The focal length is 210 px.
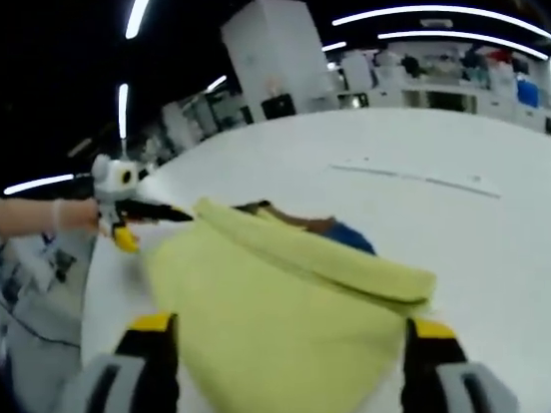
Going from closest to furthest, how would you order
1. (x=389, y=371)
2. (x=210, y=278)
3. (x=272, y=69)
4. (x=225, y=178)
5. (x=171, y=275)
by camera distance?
(x=389, y=371) < (x=210, y=278) < (x=171, y=275) < (x=225, y=178) < (x=272, y=69)

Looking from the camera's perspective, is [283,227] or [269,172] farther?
[269,172]

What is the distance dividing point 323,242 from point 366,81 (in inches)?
93.61

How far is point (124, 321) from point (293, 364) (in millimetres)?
252

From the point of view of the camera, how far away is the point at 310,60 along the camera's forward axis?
2493 mm

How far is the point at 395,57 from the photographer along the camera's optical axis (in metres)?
2.843

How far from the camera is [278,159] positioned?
1.703 ft

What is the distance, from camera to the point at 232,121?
534.8cm

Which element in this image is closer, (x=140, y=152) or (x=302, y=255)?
(x=302, y=255)

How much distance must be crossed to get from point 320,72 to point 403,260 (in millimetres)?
3291

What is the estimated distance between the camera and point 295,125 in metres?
0.863

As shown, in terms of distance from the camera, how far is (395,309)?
121mm

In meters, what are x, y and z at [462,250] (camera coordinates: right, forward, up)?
(0.177, 0.136, -0.039)

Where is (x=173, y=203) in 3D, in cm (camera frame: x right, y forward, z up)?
(-28.7, 53.8, 1.3)

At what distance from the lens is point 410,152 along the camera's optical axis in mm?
334

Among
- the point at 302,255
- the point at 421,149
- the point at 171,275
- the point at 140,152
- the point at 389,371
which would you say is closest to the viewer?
the point at 389,371

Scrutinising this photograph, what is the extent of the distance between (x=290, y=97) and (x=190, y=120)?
13.370 feet

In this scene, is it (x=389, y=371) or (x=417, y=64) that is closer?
(x=389, y=371)

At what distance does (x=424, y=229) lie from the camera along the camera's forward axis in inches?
7.03

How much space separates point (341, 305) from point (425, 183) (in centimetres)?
22.1

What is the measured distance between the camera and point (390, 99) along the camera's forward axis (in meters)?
1.713

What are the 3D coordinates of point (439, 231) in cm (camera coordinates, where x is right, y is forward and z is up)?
(17.0, 16.8, -2.4)

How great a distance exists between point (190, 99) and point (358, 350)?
6.465 metres
